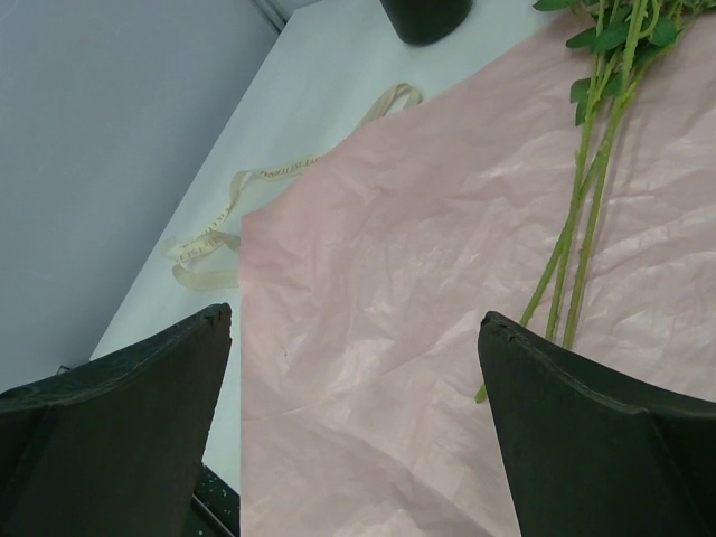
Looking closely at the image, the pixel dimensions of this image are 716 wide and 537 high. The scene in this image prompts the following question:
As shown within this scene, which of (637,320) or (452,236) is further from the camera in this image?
(452,236)

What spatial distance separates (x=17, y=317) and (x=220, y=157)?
1.233 ft

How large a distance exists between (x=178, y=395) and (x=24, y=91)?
0.68m

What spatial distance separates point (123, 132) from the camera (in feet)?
2.24

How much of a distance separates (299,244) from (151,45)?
47.6 centimetres

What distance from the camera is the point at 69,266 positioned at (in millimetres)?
663

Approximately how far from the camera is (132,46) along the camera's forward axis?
66.9 cm

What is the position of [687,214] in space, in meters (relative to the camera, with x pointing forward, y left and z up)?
(0.281, -0.212, 0.035)

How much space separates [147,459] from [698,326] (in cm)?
28.8

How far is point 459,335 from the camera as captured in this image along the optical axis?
33.2cm

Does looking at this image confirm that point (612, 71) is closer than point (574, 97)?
Yes

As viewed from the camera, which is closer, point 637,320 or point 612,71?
point 637,320

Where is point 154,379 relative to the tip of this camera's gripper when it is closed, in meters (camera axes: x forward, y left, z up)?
(-0.054, 0.042, -0.007)

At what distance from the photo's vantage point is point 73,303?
2.215 ft

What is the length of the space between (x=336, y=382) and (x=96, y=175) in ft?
1.77

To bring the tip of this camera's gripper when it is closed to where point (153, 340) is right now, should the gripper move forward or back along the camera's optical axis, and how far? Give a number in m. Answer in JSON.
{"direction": "back", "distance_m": 0.040}

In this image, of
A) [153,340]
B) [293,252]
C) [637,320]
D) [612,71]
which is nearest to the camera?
[153,340]

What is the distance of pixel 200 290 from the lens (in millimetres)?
557

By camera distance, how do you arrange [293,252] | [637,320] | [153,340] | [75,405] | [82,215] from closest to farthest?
1. [75,405]
2. [153,340]
3. [637,320]
4. [293,252]
5. [82,215]

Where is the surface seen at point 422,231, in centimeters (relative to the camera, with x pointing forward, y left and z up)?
(39.1, -5.6, 3.3)

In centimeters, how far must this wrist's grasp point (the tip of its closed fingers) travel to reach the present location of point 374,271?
24.9

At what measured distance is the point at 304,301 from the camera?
16.82 inches

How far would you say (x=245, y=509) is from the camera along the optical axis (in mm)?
333

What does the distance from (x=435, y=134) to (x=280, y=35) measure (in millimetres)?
500

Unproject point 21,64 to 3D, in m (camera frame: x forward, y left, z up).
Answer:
(0.579, 0.451, 0.272)

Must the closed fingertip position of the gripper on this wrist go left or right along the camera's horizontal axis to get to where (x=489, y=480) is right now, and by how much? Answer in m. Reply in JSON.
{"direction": "right", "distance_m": 0.086}

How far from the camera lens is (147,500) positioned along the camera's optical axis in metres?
0.09
